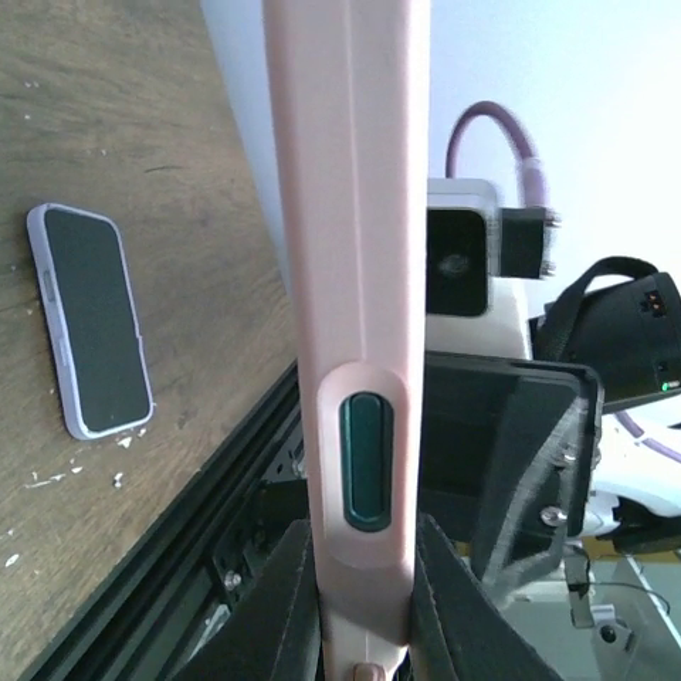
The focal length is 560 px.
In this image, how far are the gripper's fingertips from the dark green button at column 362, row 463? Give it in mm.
38 mm.
